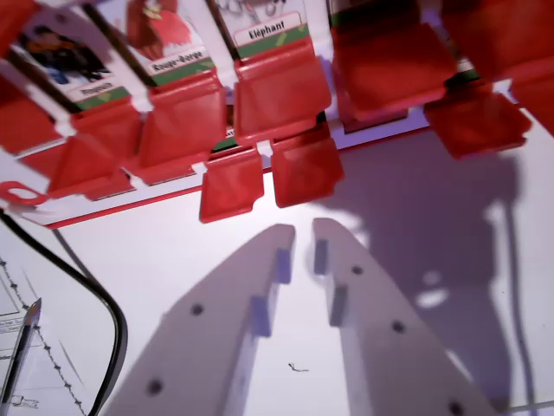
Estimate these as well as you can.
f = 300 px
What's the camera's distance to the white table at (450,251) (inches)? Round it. 6 inches
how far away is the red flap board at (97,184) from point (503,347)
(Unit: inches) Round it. 8 inches
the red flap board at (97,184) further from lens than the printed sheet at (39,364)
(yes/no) No
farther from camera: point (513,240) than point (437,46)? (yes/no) Yes
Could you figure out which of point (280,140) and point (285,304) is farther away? Point (285,304)
